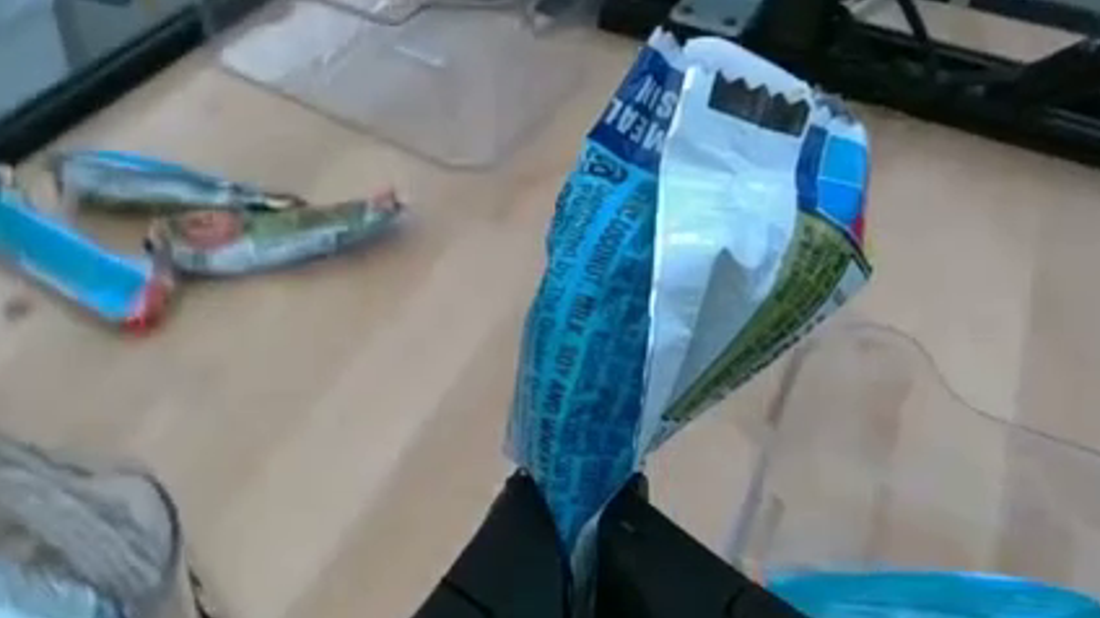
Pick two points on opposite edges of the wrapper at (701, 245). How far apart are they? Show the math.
Real span: about 5.8 cm
Edges: (544, 491), (806, 83)
Span in the image = sqrt((806 - 544)^2 + (491 - 83)^2) = 485 px
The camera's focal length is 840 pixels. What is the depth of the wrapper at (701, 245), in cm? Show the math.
Depth = focal length * real span / span in the image = 840 * 5.8 / 485 = 10.0 cm
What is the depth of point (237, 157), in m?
0.500
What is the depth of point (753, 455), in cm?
37.1
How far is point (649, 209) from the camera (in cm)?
9.3
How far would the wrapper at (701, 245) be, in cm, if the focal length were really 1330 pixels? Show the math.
Depth = focal length * real span / span in the image = 1330 * 5.8 / 485 = 15.9 cm
